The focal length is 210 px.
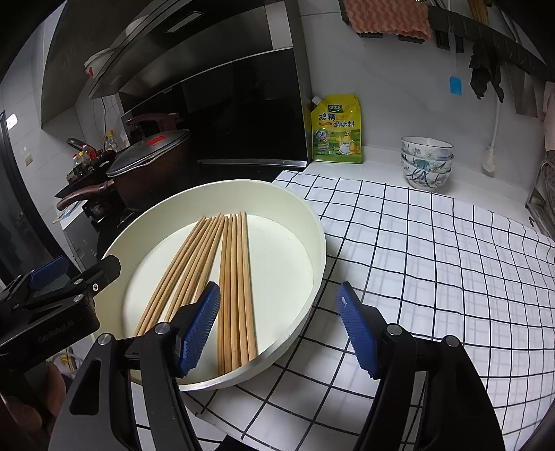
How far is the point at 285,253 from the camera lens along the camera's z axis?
265 millimetres

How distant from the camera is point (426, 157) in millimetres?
304

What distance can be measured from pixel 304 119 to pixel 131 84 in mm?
753

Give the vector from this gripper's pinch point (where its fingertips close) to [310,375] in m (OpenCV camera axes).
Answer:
(0.029, 0.096, 0.042)

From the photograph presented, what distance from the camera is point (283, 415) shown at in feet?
0.461

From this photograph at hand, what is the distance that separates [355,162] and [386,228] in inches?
9.86

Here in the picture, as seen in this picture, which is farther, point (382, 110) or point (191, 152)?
point (382, 110)

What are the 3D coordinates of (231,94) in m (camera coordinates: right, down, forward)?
(-0.123, -0.370, 0.455)

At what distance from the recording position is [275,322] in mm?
198

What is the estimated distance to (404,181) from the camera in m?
0.402

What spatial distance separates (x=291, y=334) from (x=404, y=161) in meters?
0.396

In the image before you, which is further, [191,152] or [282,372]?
[191,152]

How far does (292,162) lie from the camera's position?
1.711ft

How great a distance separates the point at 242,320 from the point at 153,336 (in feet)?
0.459

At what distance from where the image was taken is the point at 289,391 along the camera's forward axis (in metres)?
0.160

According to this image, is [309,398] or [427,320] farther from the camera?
[427,320]

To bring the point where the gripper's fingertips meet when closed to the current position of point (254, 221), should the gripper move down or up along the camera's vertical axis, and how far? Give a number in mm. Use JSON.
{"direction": "up", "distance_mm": 59}

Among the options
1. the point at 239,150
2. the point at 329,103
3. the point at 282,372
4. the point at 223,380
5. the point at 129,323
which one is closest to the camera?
the point at 223,380

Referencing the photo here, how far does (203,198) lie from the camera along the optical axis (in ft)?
1.064

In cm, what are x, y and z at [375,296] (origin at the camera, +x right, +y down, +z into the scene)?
(11.3, 6.9, 22.4)

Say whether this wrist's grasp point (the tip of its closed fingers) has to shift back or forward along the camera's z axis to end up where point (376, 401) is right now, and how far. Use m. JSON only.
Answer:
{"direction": "back", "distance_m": 0.085}

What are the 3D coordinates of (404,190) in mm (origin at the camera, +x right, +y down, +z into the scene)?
(236, -86, 344)

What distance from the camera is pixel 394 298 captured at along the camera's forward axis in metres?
0.216

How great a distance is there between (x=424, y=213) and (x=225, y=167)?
20.81 inches

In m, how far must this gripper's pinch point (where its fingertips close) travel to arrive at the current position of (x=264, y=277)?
0.115

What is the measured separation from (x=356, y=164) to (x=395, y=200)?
18.9 cm

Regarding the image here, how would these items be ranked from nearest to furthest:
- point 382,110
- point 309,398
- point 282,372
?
point 309,398, point 282,372, point 382,110
